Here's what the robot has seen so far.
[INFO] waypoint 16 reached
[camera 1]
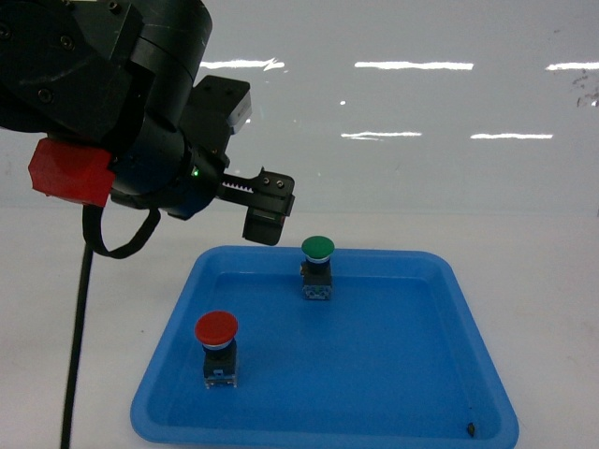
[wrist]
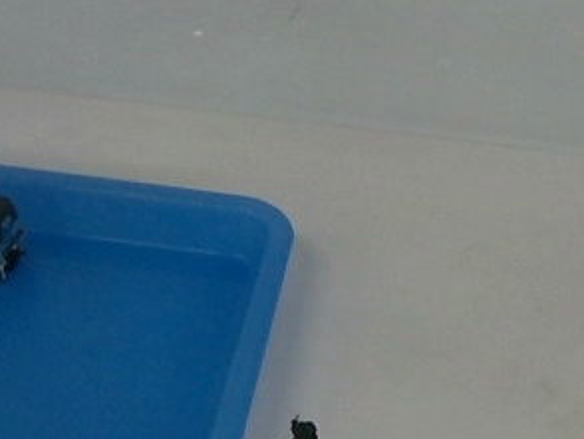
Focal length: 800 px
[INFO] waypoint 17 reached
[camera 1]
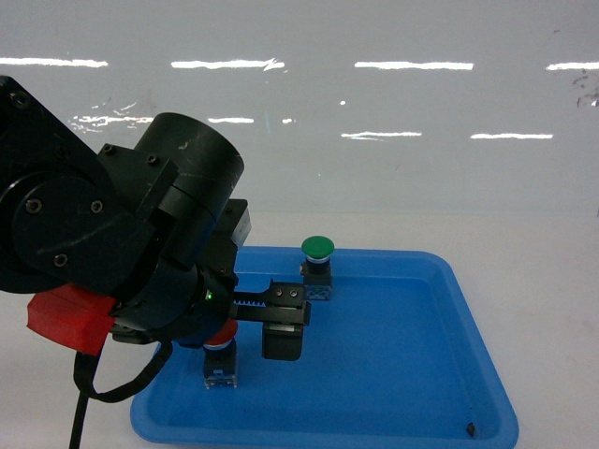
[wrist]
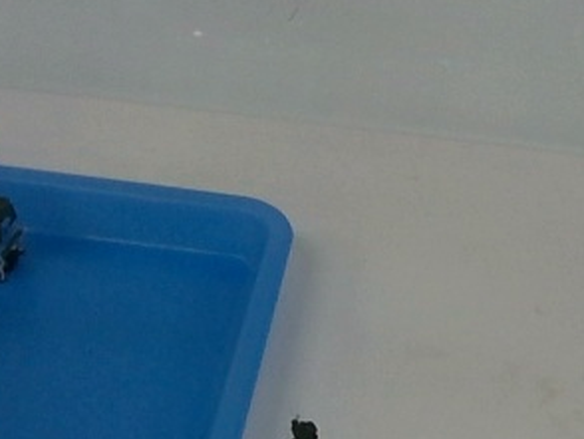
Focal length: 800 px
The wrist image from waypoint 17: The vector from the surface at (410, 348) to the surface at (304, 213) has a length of 134 mm.
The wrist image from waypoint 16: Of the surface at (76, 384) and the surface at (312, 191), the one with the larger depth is the surface at (312, 191).
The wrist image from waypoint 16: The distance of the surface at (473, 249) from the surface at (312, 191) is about 118 mm.
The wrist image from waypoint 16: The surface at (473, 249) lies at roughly 508 mm from the camera.
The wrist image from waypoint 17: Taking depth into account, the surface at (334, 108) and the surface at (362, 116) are 23 mm apart.
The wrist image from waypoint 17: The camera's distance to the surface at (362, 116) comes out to 637 mm.
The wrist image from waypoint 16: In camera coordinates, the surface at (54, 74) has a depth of 658 mm.
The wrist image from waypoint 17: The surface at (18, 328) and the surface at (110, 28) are 289 mm apart.
